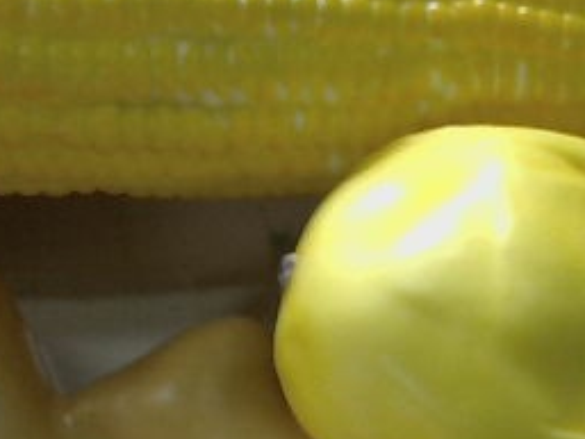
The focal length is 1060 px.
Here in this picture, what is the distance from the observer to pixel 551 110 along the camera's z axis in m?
0.174

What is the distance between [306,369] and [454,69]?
54mm

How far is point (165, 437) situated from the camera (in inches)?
6.16

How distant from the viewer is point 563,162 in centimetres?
15.1

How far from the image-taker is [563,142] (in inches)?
6.10

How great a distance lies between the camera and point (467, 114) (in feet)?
0.552

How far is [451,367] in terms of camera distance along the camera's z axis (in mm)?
136

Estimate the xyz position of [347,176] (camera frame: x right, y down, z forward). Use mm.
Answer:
(9, -7, 168)

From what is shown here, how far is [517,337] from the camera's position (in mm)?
135

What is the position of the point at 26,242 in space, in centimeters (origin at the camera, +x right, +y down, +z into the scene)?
(-5.0, 0.4, 19.9)

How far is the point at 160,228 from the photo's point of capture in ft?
0.666

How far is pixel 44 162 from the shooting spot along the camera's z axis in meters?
0.163

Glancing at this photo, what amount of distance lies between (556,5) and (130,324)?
0.094 metres

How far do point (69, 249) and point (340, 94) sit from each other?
6.7 cm

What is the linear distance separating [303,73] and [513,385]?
0.185 feet

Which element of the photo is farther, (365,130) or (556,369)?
(365,130)

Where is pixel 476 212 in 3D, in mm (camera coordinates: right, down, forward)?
(25, -1, 142)

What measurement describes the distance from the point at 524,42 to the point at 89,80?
68 millimetres
